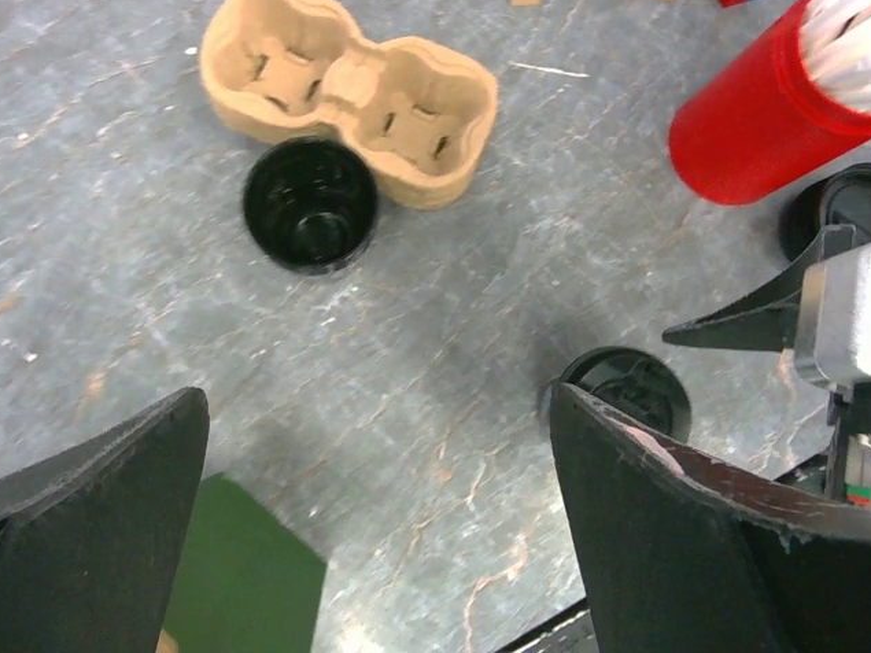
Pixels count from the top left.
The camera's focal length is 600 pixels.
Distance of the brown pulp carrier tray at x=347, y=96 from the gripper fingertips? about 32.5 cm
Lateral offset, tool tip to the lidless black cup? left: 5.2 cm
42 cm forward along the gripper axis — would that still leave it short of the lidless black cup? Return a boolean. false
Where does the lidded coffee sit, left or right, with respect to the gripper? right
